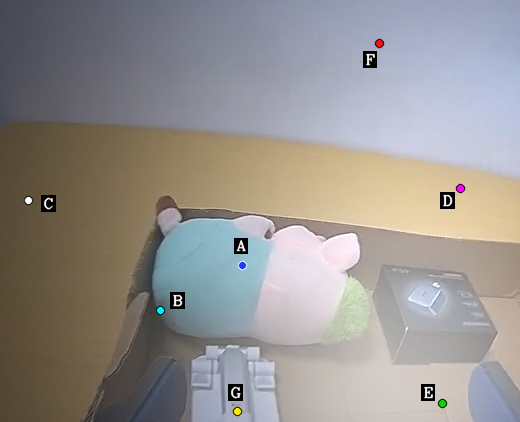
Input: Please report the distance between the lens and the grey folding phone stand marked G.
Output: 278 millimeters
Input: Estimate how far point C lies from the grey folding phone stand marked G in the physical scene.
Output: 466 millimeters
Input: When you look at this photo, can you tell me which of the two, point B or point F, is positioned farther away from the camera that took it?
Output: Point F
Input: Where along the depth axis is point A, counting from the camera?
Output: 331 millimeters
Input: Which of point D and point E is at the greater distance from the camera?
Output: Point D
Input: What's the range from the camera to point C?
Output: 568 millimeters
